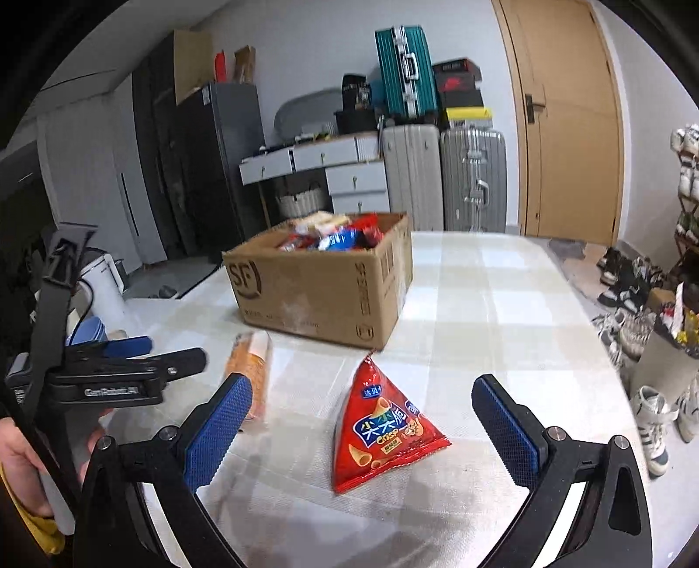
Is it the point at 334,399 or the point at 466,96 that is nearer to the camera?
the point at 334,399

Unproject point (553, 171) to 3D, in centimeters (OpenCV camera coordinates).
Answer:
(163.1, -110.6, 164.9)

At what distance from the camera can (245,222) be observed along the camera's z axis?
1.92 metres

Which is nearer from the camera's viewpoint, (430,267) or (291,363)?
(291,363)

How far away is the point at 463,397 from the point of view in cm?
22.4

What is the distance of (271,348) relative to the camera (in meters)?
0.31

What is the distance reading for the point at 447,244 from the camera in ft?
1.79

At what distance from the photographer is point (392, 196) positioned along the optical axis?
4.993ft

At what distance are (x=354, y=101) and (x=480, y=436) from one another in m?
1.72

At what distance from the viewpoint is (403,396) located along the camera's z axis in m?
0.19

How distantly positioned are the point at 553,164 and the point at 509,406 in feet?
8.20

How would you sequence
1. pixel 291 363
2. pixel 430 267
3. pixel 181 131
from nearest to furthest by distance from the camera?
pixel 291 363 → pixel 430 267 → pixel 181 131

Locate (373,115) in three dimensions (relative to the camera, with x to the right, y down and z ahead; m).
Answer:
(0.068, -1.151, 1.361)

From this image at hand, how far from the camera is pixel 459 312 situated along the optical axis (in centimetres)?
33.9

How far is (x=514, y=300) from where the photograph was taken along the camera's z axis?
0.34m

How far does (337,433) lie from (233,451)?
0.326ft

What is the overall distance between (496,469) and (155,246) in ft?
11.77

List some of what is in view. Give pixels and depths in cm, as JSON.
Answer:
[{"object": "red triangular crisp bag", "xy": [380, 428], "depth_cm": 16.8}]
